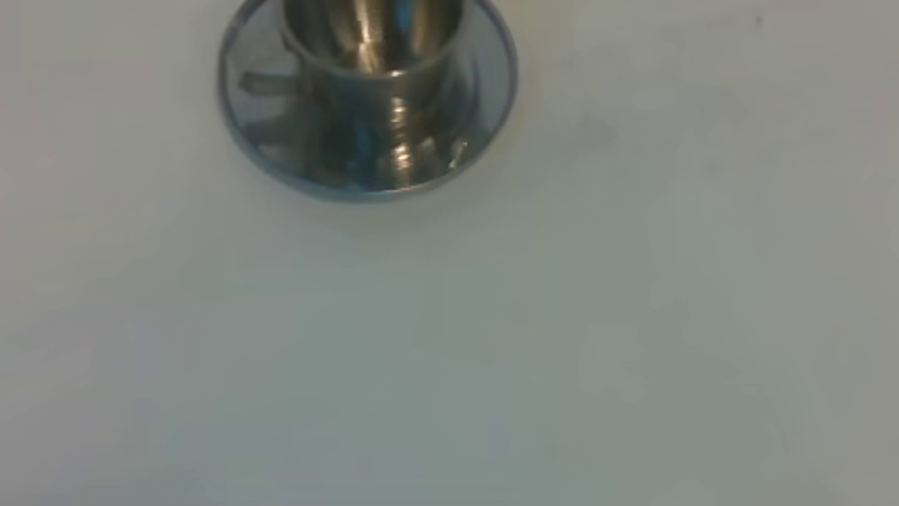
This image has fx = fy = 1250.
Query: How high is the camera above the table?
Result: The camera is at 0.333 meters.
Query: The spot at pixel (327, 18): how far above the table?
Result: It's 0.036 meters up.
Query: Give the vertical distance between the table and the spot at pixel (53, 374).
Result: Its height is 0.000 meters.
